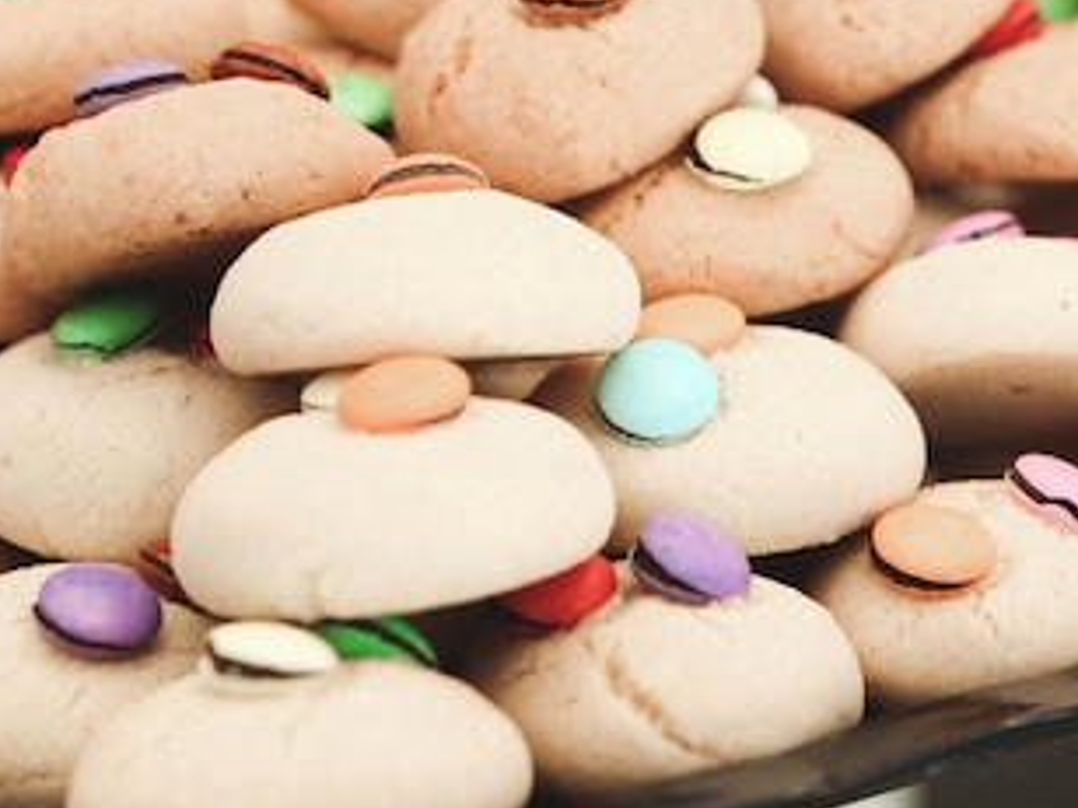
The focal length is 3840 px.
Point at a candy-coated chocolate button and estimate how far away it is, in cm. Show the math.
Position in the image: (404, 393)
Opposite edges: (341, 407), (474, 383)
Span in pixels = √((474 - 341)² + (407 - 383)²) = 135 px
Physical span ≈ 1.6 cm
Distance from the camera = focal length · physical span / span in pixels = 3840 · 1.6 / 135 = 45.5 cm
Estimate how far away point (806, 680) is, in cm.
45.1
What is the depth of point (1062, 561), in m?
0.475
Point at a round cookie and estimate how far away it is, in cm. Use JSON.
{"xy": [288, 778], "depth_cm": 42.1}
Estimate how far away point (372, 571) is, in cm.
43.1
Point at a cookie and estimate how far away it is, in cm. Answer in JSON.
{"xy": [999, 582], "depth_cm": 47.1}
